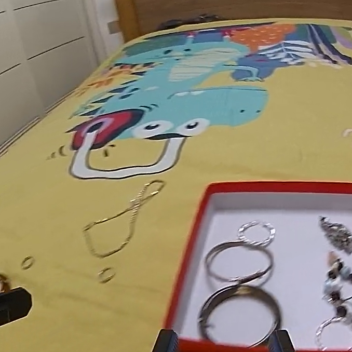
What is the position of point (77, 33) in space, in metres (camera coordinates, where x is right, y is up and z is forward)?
(-0.643, 0.941, 1.841)

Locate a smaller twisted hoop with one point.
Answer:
(257, 232)

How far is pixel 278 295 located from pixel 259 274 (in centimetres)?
3.1

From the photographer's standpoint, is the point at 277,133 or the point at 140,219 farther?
the point at 277,133

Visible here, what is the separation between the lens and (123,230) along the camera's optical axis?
0.412 meters

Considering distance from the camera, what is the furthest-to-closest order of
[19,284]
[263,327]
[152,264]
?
1. [19,284]
2. [152,264]
3. [263,327]

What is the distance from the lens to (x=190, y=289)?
0.303 m

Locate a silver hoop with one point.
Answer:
(239, 261)

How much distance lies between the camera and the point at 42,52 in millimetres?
1555

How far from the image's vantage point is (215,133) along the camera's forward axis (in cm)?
57.7

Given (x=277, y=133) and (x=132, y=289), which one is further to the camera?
(x=277, y=133)

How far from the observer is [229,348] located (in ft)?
0.705

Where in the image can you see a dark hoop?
(242, 318)

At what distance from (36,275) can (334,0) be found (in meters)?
1.785

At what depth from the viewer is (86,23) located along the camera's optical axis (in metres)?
1.923

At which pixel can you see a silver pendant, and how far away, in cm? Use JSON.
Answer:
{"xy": [338, 232], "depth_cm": 31.4}

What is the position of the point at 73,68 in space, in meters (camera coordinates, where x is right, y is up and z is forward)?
(-0.634, 0.687, 1.831)

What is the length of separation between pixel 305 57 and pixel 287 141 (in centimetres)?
68.6

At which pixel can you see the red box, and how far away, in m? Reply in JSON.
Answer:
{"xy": [299, 305], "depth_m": 0.259}

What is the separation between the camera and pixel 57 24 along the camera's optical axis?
165.3 cm

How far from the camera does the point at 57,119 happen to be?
3.294ft

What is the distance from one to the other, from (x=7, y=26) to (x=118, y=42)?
0.827m
